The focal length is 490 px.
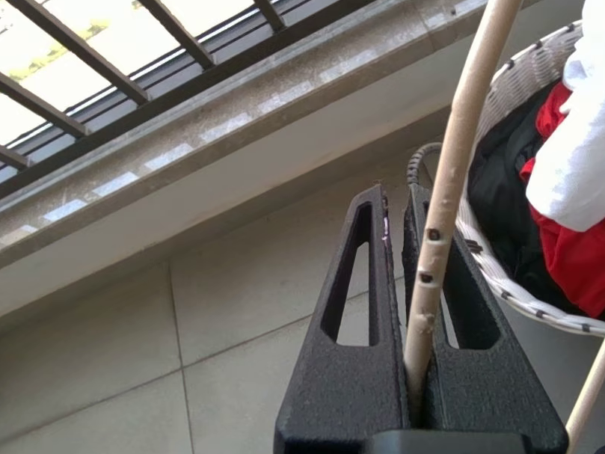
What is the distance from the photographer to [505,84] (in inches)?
22.67

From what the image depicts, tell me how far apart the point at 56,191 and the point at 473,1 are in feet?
2.594

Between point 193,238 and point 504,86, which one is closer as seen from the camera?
point 504,86

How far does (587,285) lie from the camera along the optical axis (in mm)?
476

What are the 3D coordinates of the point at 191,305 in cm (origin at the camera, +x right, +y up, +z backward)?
(-23.1, -16.7, -106.5)

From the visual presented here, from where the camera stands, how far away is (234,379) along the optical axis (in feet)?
3.159

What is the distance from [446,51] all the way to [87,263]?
0.829 meters

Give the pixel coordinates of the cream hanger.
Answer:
(452,164)

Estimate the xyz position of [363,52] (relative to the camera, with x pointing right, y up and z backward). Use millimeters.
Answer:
(96, 269, -742)

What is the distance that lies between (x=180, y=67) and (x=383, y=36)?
33.5 centimetres

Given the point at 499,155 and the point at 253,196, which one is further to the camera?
the point at 253,196

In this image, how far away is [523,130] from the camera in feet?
1.888

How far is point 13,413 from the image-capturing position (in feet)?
3.829

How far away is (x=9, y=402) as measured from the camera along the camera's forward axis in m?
1.184

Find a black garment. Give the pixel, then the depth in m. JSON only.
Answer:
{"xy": [497, 194], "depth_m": 0.562}

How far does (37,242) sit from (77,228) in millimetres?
86

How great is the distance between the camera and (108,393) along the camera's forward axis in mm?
1073

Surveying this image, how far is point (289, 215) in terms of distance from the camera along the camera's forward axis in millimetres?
1041
